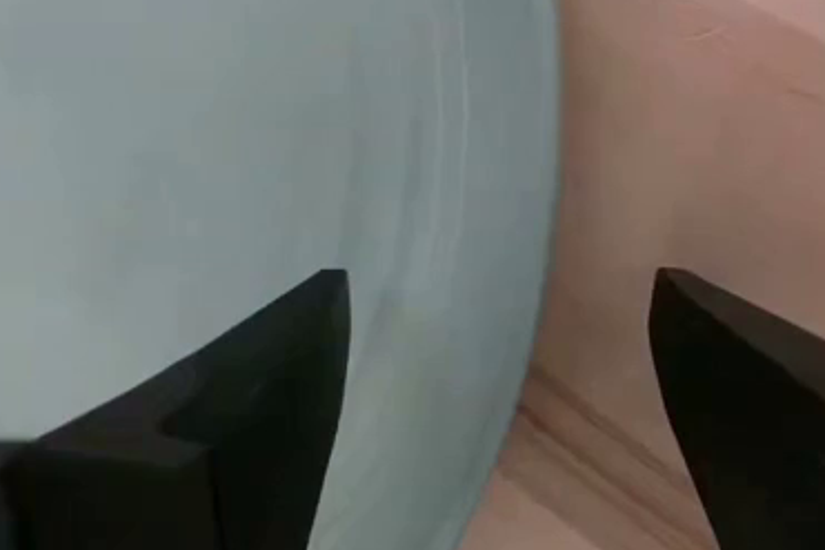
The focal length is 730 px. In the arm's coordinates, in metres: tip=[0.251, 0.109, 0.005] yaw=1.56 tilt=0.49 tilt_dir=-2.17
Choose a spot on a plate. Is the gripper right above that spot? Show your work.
Plate: at (138, 16)
Going straight down, the gripper lands at: (537, 277)
Offset right in the picture ~ -0.084 m
Offset up in the picture ~ 0.048 m
Picture right, in the arm's axes = (cos(yaw), sin(yaw)) = (cos(1.56), sin(1.56)) = (0.011, 1.000)
Picture up, in the arm's axes = (-sin(yaw), cos(yaw)) = (-1.000, 0.011)
Move = offset right * picture right + offset up * picture up = -0.084 * (0.011, 1.000) + 0.048 * (-1.000, 0.011) = (-0.049, -0.083) m
New position = tip + move = (0.251, 0.109) + (-0.049, -0.083) = (0.202, 0.026) m
Length of the move = sqrt((-0.049)**2 + (-0.083)**2) = 0.096 m
Lined up (within 0.02 m)? 0.096 >= 0.02, so no
